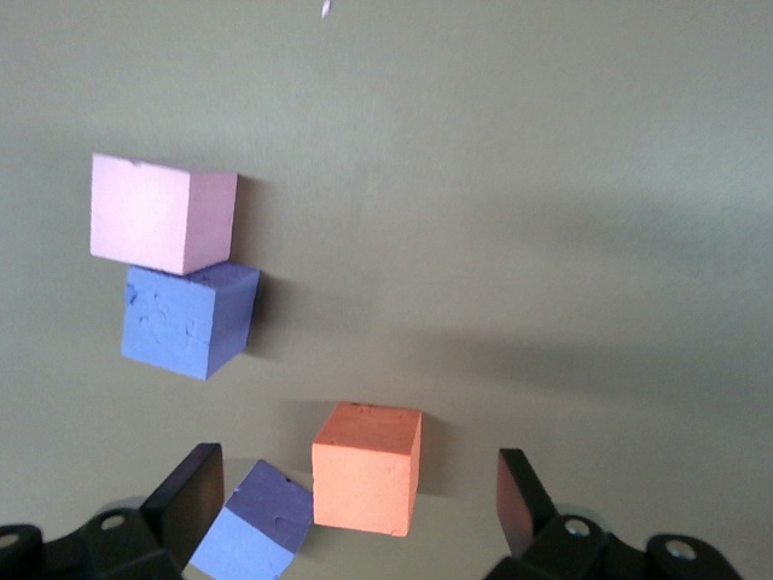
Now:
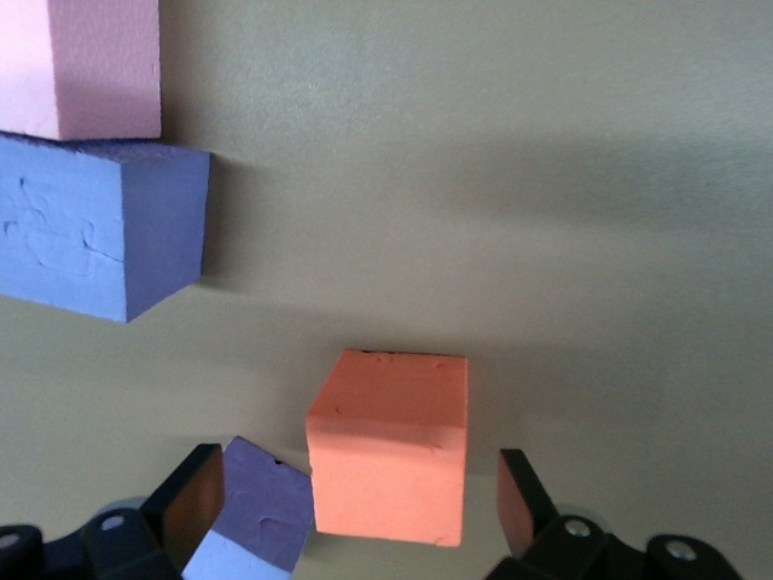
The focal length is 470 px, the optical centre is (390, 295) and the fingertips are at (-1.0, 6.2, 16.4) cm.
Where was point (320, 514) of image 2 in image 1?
[317, 512]
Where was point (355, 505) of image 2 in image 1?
[340, 506]
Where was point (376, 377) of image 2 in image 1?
[359, 421]
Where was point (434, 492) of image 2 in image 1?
[390, 498]
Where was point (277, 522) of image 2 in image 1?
[286, 520]
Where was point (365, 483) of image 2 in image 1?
[347, 491]
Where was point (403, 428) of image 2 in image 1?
[372, 455]
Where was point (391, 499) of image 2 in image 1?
[363, 502]
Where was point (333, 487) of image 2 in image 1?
[327, 494]
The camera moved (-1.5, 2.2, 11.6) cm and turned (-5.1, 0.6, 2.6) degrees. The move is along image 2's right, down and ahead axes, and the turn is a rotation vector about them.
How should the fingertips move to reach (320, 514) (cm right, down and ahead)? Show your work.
Match in image 1: (317, 512)
Lens distortion: small
Corrected for the turn = (317, 512) rotated by (5.1, -0.6, -2.6) degrees = (323, 466)
Disparity in y = 466 - 514 = -48 px
Pixels from centre = 466 - 295 = 171 px
Depth = (focal length × move down - pixels from centre × move ahead) / disparity = (470 × 2.2 - 171 × 11.6) / (-48) = (1034 - 1983.6) / (-48) = -949.6 / (-48) = 19.8 cm
Right of the camera = (x - centre x) × depth / focal length = (320 - 390) × 19.8 / 470 = -2.9 cm
Down from the camera = (y - centre y) × depth / focal length = (514 - 295) × 19.8 / 470 = 9.2 cm
Offset = (right, down, depth) - fingertips = (-2.9, 9.2, 19.8) - (-1.0, 6.2, 16.4) = (-1.9, 3.0, 3.4) cm
Between the fingers? no
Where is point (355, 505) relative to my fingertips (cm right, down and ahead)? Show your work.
Match in image 1: (340, 506)
Lens distortion: small
Corrected for the turn = (340, 506) rotated by (5.1, -0.6, -2.6) degrees = (345, 460)
Disparity in y = 460 - 505 = -45 px
Pixels from centre = 460 - 295 = 165 px
Depth = (focal length × move down - pixels from centre × move ahead) / disparity = (470 × 2.2 - 165 × 11.6) / (-45) = (1034 - 1914) / (-45) = -880 / (-45) = 19.6 cm
Right of the camera = (x - centre x) × depth / focal length = (355 - 390) × 19.6 / 470 = -1.5 cm
Down from the camera = (y - centre y) × depth / focal length = (505 - 295) × 19.6 / 470 = 8.8 cm
Offset = (right, down, depth) - fingertips = (-1.5, 8.8, 19.6) - (-1.0, 6.2, 16.4) = (-0.5, 2.6, 3.2) cm
Between the fingers? no
